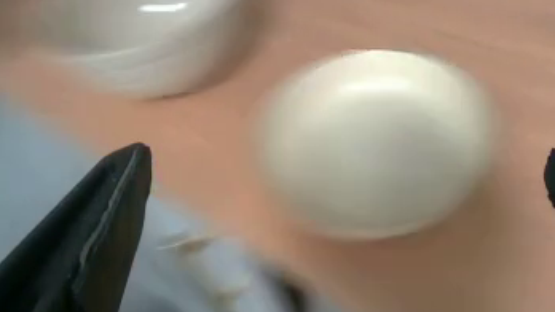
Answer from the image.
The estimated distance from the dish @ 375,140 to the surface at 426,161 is 3.3 cm.
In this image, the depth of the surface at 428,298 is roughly 23.5 cm.
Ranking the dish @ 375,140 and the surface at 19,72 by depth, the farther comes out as the surface at 19,72.
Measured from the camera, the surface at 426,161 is 28.8 cm away.
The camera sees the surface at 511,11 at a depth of 36.5 cm.
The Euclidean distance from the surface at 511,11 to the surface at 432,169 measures 16.0 cm.
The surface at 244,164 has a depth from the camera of 31.3 cm.
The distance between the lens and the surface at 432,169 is 28.3 cm.
